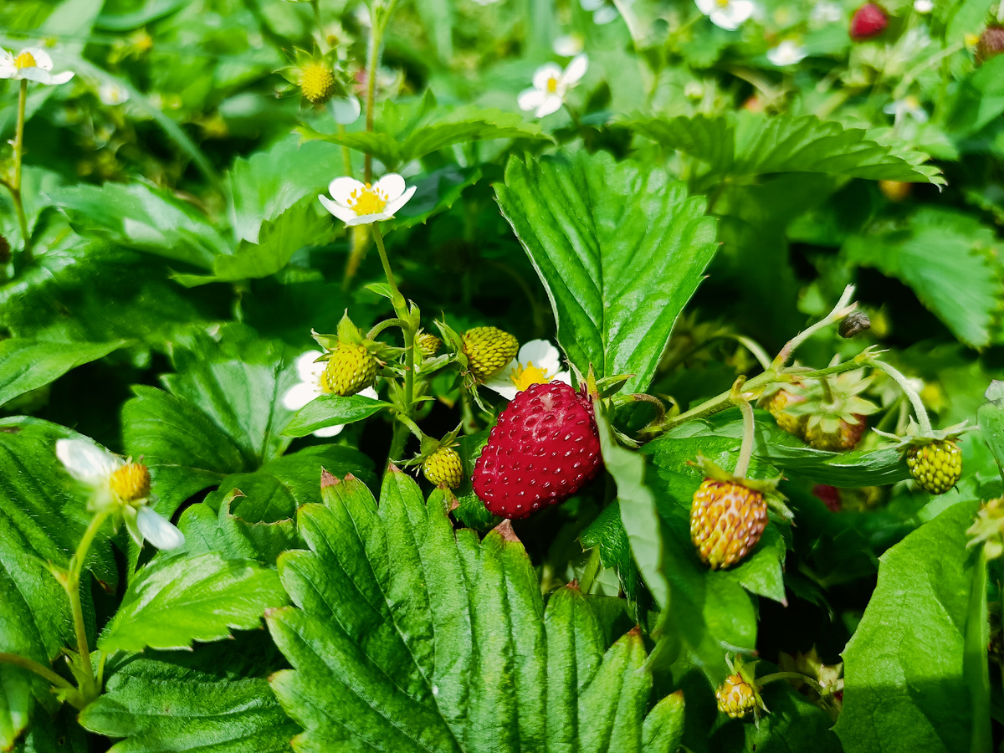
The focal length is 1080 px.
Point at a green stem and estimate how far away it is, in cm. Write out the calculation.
Pixel: (18, 172)
Opposite edges: (22, 79), (22, 267)
Size in pixels = 267 - 79 = 188 px
True size ≈ 3.3 cm
Depth = focal length × true size / size in pixels = 1080 × 3.3 / 188 = 19.0 cm
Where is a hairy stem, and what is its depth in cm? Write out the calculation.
Pixel: (75, 598)
Opposite edges: (84, 693), (95, 514)
Size in pixels = √((95 - 84)² + (693 - 514)²) = 179 px
True size ≈ 2.2 cm
Depth = focal length × true size / size in pixels = 1080 × 2.2 / 179 = 13.3 cm
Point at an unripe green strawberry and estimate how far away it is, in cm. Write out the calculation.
Pixel: (726, 521)
Opposite edges: (716, 569), (733, 482)
Size in pixels = √((733 - 716)² + (569 - 482)²) = 89 px
True size ≈ 1.1 cm
Depth = focal length × true size / size in pixels = 1080 × 1.1 / 89 = 13.3 cm
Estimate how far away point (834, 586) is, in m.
0.18
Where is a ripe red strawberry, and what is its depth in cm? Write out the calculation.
Pixel: (538, 451)
Opposite edges: (489, 511), (584, 395)
Size in pixels = √((584 - 489)² + (511 - 395)²) = 150 px
True size ≈ 2.1 cm
Depth = focal length × true size / size in pixels = 1080 × 2.1 / 150 = 15.1 cm
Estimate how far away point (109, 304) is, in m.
0.19
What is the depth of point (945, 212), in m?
0.23
